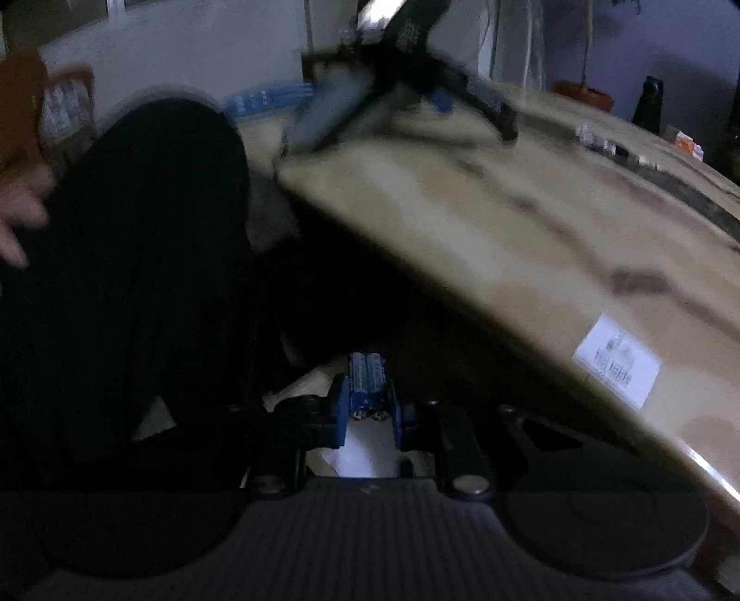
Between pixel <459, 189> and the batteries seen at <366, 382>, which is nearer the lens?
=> the batteries seen at <366, 382>
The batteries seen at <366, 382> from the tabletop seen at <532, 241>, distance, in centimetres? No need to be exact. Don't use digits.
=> fifteen centimetres
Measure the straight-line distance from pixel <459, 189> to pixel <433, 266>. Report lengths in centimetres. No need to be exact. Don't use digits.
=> ten centimetres
